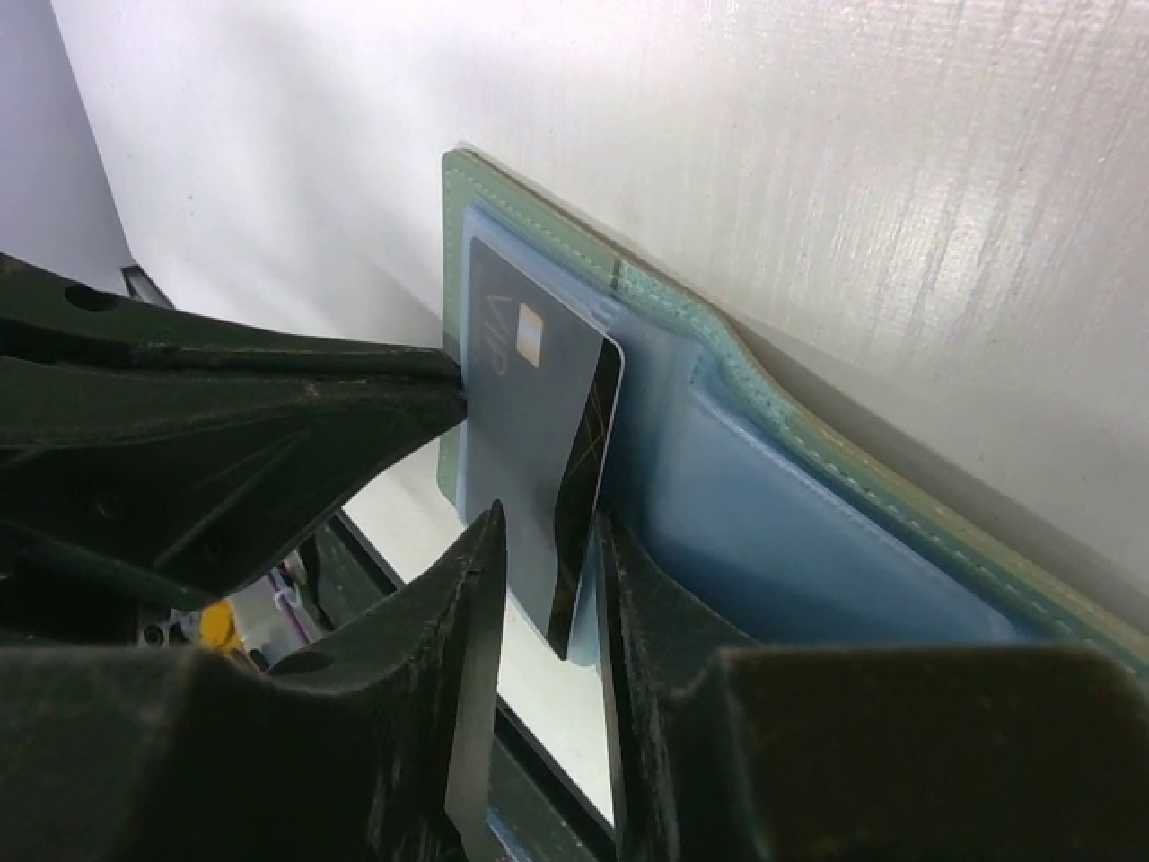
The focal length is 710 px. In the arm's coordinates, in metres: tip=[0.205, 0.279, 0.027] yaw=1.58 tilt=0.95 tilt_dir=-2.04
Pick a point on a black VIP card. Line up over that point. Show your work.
Black VIP card: pixel (541, 369)
Going straight down, the gripper lands at: (569, 519)
Offset right in the picture: about -0.011 m
Offset up in the picture: about 0.031 m
Picture right, in the arm's axes = (cos(yaw), sin(yaw)) = (cos(1.58), sin(1.58)) = (-0.009, 1.000)
Picture up, in the arm's axes = (-sin(yaw), cos(yaw)) = (-1.000, -0.009)
Move = offset right * picture right + offset up * picture up = -0.011 * (-0.009, 1.000) + 0.031 * (-1.000, -0.009) = (-0.031, -0.011) m
New position = tip + move = (0.205, 0.279) + (-0.031, -0.011) = (0.174, 0.268) m
Length of the move = sqrt((-0.031)^2 + (-0.011)^2) = 0.033 m
Lined up to begin with (within 0.02 m)? 0.033 >= 0.02, so no
